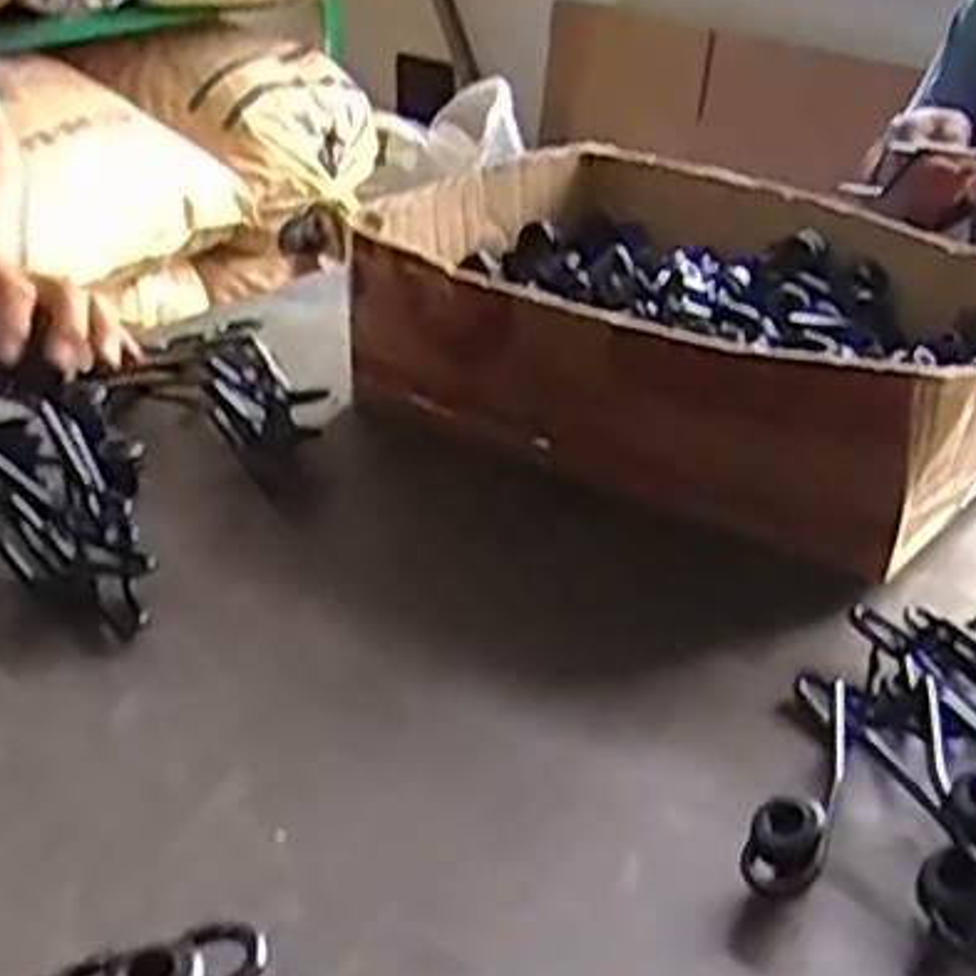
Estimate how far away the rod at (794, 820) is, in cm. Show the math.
Opposite edges: (839, 677), (771, 901)
True size ≈ 10.4 cm
Apparent size = √((839 - 771)² + (901 - 677)²) = 234 px
Focal length ≈ 1410 px
Depth = focal length · true size / apparent size = 1410 · 10.4 / 234 = 62.7 cm
